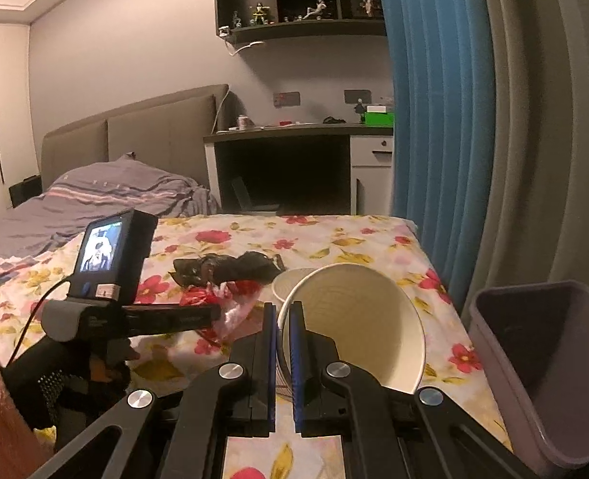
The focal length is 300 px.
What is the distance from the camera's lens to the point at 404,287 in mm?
372

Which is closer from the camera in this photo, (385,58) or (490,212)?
(490,212)

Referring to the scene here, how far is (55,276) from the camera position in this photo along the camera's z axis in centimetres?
43.5

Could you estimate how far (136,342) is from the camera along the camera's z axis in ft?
0.96

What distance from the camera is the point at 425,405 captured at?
62mm

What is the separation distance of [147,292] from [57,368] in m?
0.26

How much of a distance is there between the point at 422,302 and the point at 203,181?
60.28 inches

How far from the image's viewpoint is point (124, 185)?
150.6cm

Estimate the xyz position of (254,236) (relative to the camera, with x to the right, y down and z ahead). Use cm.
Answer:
(-7.7, -0.6, 56.7)

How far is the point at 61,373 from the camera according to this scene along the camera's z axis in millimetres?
145

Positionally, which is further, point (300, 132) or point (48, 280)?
point (300, 132)

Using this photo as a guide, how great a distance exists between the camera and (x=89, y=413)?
154mm

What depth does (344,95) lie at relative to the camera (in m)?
1.71

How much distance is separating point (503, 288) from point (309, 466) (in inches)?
10.96

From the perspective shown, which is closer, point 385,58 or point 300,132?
point 300,132

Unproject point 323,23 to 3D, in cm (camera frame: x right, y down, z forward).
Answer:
(17.2, -119.3, 133.2)

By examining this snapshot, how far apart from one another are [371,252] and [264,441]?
34.8 cm

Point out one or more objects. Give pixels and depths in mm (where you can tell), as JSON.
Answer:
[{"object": "grey bin", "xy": [572, 374]}, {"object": "grey duvet", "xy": [91, 200], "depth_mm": 1402}, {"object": "desk", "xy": [298, 167], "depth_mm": 1613}]
